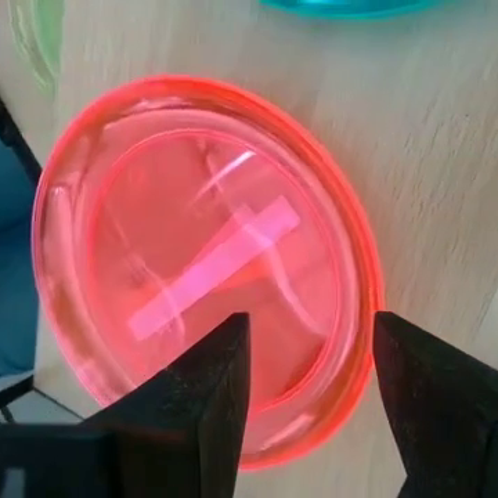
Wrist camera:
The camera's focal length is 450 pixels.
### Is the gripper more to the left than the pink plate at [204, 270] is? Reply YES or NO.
NO.

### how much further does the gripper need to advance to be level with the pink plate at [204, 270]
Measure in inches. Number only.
3.0

